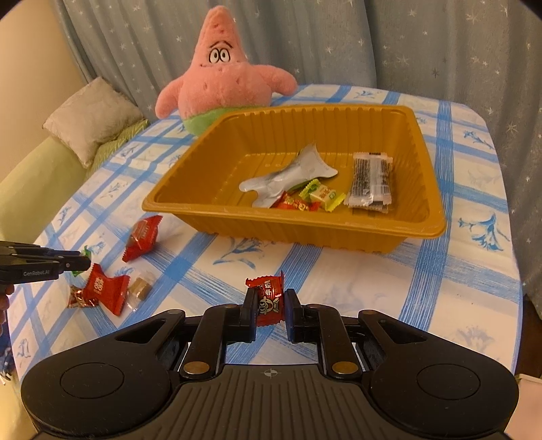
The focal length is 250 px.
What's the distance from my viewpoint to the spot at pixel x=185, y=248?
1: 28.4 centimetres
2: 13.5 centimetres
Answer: 1
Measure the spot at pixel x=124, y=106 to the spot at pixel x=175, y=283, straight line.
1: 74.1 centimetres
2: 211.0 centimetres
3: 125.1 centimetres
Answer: 3
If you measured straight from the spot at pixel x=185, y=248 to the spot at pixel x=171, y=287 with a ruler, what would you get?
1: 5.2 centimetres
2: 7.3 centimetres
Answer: 1
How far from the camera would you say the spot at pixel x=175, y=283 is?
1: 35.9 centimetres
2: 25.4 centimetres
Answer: 2
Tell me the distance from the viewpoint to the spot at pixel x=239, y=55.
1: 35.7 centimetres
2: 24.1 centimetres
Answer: 1
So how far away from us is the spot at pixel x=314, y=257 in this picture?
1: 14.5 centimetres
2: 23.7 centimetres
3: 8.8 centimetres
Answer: 2
